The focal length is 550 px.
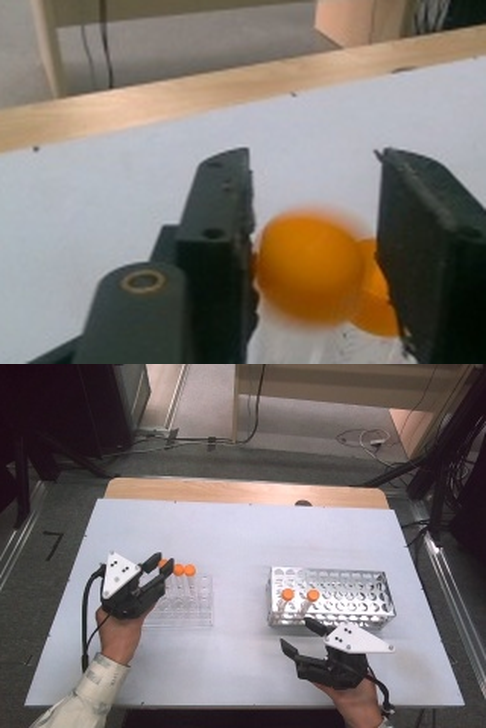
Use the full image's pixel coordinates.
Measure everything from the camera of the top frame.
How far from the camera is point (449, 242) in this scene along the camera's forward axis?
3.04 inches

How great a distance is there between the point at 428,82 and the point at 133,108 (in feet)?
0.82

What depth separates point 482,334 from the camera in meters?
0.08

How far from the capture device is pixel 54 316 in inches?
10.08

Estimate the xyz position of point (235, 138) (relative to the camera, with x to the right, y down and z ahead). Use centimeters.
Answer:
(-0.5, -3.0, 38.7)

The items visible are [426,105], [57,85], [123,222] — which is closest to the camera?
[123,222]

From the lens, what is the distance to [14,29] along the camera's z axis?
2.37m

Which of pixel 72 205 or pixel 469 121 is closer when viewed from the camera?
pixel 72 205

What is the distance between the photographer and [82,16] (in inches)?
58.19

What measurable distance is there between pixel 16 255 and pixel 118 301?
0.799ft

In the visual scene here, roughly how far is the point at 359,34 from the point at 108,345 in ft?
6.91

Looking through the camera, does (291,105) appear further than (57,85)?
No

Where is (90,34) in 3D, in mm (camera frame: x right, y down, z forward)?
(-463, -449, 1691)

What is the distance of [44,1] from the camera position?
4.694 feet

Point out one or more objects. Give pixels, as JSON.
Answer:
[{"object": "tube", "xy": [298, 314]}]

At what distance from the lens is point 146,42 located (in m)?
2.22

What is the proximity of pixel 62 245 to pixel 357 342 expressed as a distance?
0.22 meters

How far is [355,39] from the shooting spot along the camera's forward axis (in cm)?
209.7
